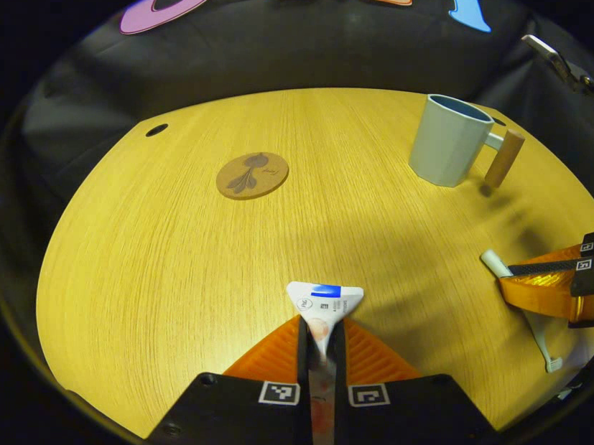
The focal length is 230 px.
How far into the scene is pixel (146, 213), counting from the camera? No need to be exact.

223 mm, roughly.

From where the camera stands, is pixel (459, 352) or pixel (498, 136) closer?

Pixel (459, 352), it seems.

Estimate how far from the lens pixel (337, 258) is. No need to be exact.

169 mm.

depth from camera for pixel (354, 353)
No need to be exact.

Depth: 93 mm.

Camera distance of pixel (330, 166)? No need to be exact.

241 mm, roughly.

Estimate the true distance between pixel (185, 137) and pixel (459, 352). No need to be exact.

About 469 mm.

